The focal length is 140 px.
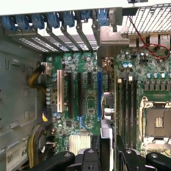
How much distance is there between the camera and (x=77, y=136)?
292mm

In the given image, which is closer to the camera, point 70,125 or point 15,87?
point 15,87

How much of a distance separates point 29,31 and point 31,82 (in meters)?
0.084

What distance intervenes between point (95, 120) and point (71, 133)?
5.9cm

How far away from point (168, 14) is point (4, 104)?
25.0 cm

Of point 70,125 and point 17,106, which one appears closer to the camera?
point 17,106

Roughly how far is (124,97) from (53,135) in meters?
0.172

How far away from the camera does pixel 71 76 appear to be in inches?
11.37

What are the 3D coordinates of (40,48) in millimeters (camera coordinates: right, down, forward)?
(-83, -69, 267)

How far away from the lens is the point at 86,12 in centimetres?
16.8

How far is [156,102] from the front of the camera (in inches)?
10.38

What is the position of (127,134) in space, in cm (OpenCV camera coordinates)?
(8.4, 9.9, 27.3)

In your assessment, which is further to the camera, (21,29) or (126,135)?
(126,135)

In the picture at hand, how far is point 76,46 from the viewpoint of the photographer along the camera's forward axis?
0.262 metres

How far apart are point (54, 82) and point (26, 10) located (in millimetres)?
168

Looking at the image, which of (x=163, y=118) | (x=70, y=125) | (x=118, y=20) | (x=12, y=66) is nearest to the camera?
(x=118, y=20)

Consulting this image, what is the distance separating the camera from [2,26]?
20.0cm

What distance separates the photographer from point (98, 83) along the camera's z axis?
282 millimetres

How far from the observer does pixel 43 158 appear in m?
0.295

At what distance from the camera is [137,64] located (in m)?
0.273

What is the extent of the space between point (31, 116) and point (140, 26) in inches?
9.62

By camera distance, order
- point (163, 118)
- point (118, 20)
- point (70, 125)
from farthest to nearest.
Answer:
1. point (70, 125)
2. point (163, 118)
3. point (118, 20)

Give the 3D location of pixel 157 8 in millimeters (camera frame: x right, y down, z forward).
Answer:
(83, -89, 156)
